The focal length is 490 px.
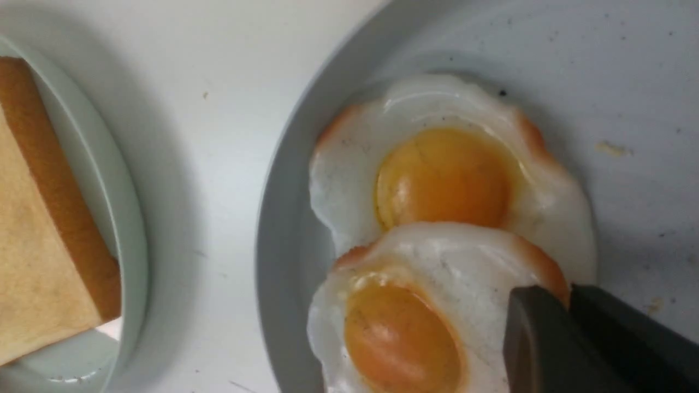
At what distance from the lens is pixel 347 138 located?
0.139 meters

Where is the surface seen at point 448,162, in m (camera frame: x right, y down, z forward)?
(0.022, -0.011, 0.126)

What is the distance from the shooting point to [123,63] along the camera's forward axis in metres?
0.189

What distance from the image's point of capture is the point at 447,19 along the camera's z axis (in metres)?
0.131

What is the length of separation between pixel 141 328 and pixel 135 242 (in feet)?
0.140

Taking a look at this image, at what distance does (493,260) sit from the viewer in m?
0.110

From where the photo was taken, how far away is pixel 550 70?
0.425 ft

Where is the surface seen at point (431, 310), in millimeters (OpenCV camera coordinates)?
(18, 26, 124)

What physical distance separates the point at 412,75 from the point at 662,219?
0.247 feet

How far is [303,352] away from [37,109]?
0.145 m

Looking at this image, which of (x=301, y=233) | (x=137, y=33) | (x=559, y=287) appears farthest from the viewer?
(x=137, y=33)

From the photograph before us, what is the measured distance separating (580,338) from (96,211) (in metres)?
0.188

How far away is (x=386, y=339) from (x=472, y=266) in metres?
0.030

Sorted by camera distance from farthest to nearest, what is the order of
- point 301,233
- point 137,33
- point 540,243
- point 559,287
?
point 137,33, point 301,233, point 540,243, point 559,287

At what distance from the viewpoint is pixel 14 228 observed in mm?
201

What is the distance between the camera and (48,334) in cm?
21.0

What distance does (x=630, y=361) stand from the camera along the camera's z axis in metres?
0.085

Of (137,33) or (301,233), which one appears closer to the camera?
(301,233)

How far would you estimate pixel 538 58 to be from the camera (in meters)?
0.130

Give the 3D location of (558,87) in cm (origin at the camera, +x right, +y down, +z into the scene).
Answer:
(5.2, -3.1, 12.9)

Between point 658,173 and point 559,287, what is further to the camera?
point 658,173

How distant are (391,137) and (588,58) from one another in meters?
0.054
